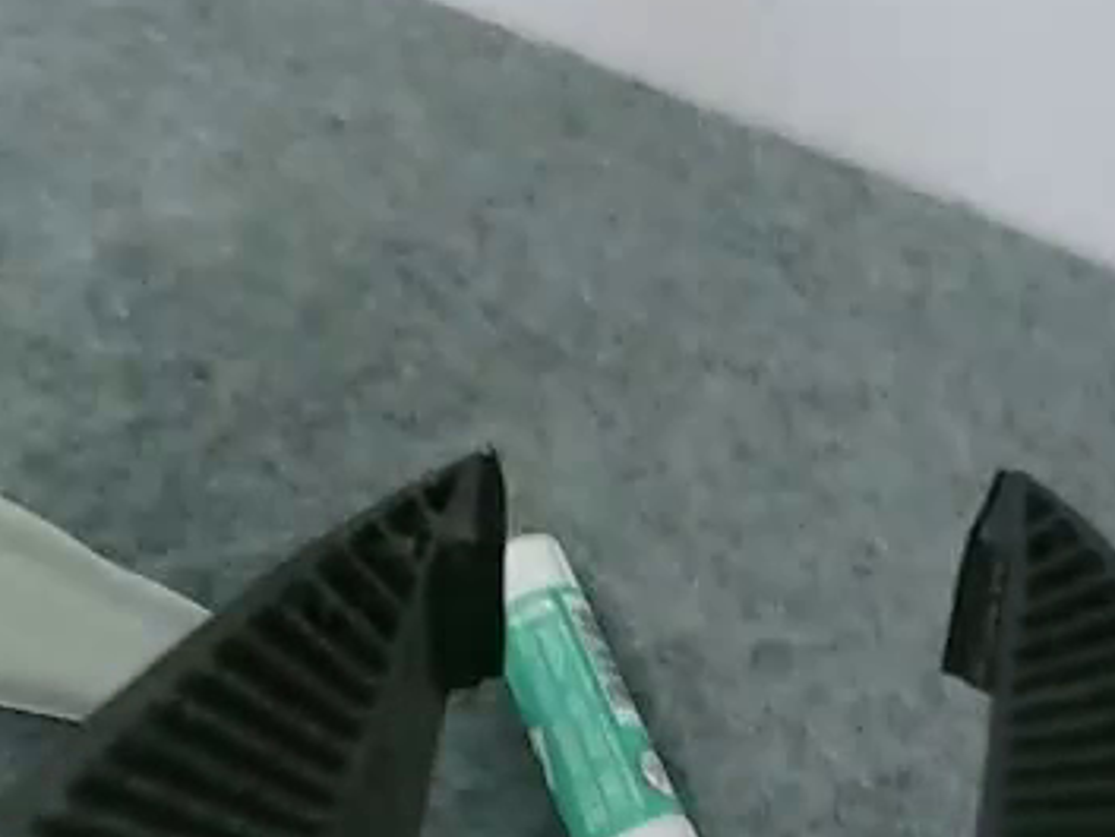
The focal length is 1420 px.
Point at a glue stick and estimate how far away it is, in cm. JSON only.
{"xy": [598, 740], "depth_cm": 24.4}
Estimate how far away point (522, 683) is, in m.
0.26
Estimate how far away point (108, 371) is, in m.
0.31
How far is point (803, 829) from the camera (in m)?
0.26
